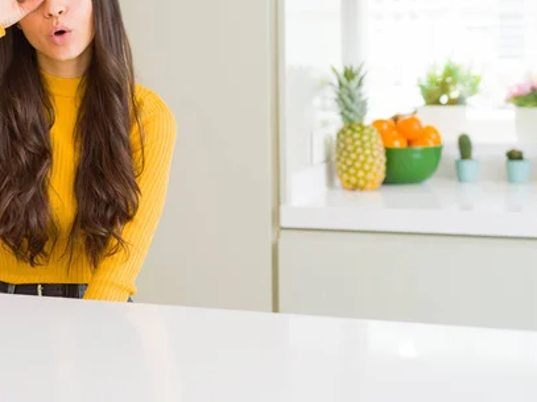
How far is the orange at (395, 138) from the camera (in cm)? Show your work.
Edges: (381, 139), (406, 139)
True size ≈ 7.7 cm
Apparent size = 406 - 381 = 25 px
Focal length ≈ 900 px
Depth = focal length * true size / apparent size = 900 * 7.7 / 25 = 277.2 cm
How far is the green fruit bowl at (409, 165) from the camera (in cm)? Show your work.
Edges: (385, 163), (440, 160)
True size ≈ 16.8 cm
Apparent size = sqrt((440 - 385)^2 + (163 - 160)^2) = 55 px
Depth = focal length * true size / apparent size = 900 * 16.8 / 55 = 274.9 cm
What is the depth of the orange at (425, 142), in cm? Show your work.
Edges: (409, 143), (438, 143)
True size ≈ 9.1 cm
Apparent size = 438 - 409 = 29 px
Depth = focal length * true size / apparent size = 900 * 9.1 / 29 = 282.4 cm
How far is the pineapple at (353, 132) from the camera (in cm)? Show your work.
Edges: (357, 65), (360, 190)
True size ≈ 36.8 cm
Apparent size = sqrt((360 - 357)^2 + (190 - 65)^2) = 125 px
Depth = focal length * true size / apparent size = 900 * 36.8 / 125 = 265.0 cm
